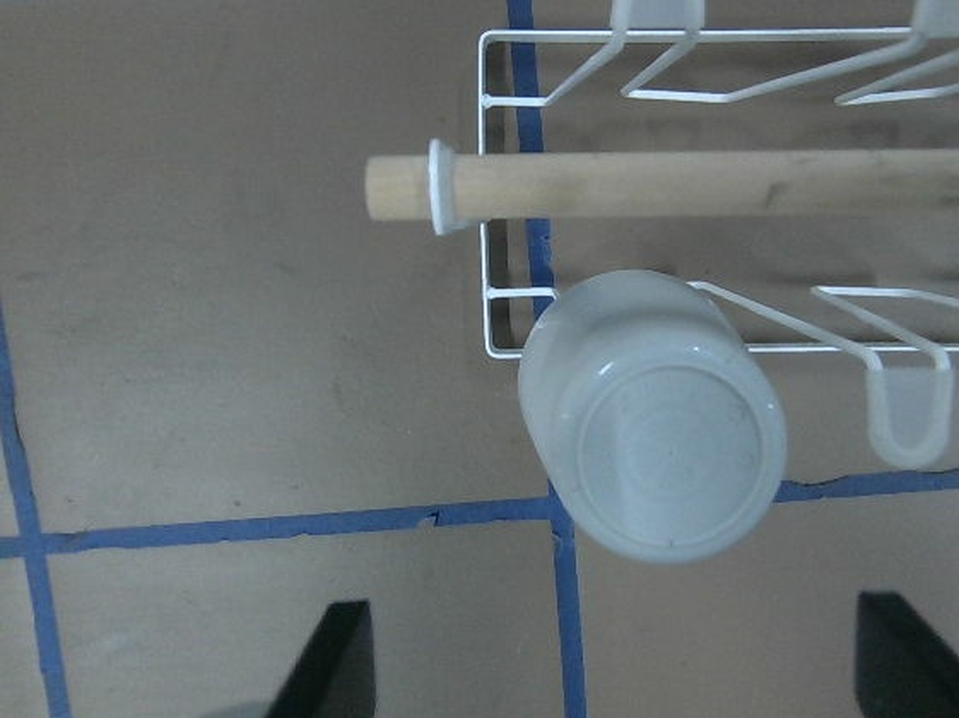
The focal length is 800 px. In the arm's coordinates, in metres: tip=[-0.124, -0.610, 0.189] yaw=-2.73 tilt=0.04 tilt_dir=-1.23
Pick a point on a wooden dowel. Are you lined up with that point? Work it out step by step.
Wooden dowel: at (894, 182)
Going straight down, the gripper lands at: (578, 430)
Offset right in the picture ~ 0.061 m
Offset up in the picture ~ 0.086 m
Picture right, in the arm's axes = (cos(yaw), sin(yaw)) = (cos(-2.73), sin(-2.73)) = (-0.916, -0.400)
Picture up, in the arm's axes = (-sin(yaw), cos(yaw)) = (0.400, -0.916)
Move = offset right * picture right + offset up * picture up = 0.061 * (-0.916, -0.400) + 0.086 * (0.400, -0.916) = (-0.021, -0.103) m
New position = tip + move = (-0.124, -0.610) + (-0.021, -0.103) = (-0.145, -0.713) m
Distance to move = sqrt((-0.021)**2 + (-0.103)**2) = 0.105 m
Lined up (within 0.02 m)? 0.105 >= 0.02, so no
